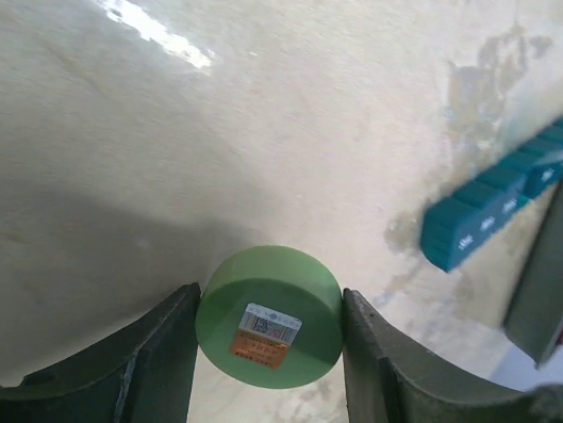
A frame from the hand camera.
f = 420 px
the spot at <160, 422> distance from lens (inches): 4
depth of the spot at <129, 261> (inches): 5
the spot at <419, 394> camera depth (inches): 2
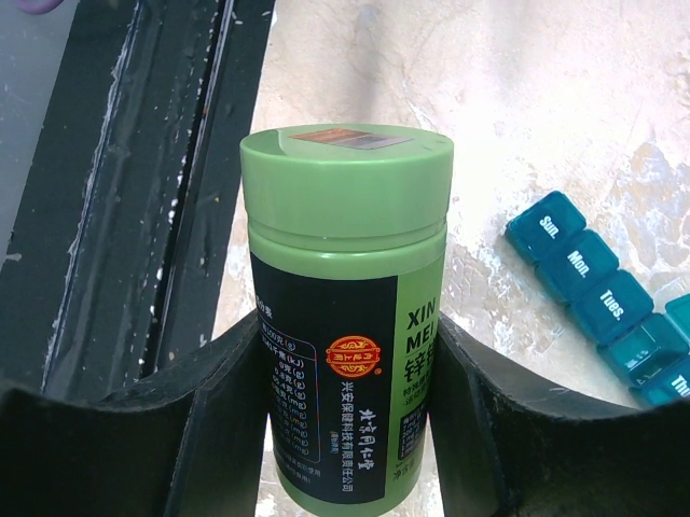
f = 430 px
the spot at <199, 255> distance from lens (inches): 12
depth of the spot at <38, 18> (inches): 13
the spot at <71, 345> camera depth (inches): 11
